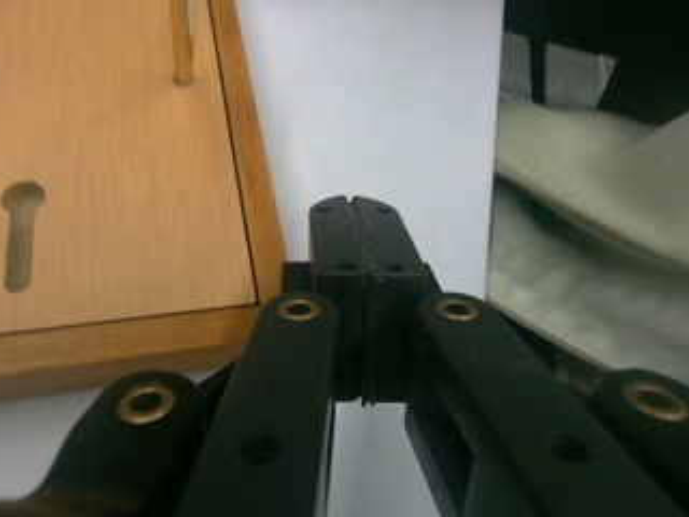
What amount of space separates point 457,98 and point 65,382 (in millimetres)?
176

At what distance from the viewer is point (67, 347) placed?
110 mm

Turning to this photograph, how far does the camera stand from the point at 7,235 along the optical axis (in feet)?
0.401

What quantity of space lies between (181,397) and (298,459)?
19 mm

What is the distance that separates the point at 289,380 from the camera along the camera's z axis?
0.060m

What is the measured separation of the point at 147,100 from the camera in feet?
0.509

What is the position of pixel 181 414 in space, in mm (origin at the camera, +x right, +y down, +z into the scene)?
(-20, 19, 57)

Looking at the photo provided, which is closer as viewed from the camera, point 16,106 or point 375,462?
point 375,462

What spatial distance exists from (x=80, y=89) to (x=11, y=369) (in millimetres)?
96

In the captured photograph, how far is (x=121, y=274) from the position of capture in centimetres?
12.5

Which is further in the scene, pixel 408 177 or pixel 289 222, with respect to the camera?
pixel 408 177

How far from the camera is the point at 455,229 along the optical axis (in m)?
0.163

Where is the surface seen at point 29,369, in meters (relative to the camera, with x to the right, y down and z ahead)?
(-0.074, 0.026, 0.105)

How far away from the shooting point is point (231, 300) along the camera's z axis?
0.126 m

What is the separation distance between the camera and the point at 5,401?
0.105 meters

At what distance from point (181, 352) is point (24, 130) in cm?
8.9

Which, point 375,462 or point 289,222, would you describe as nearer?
point 375,462
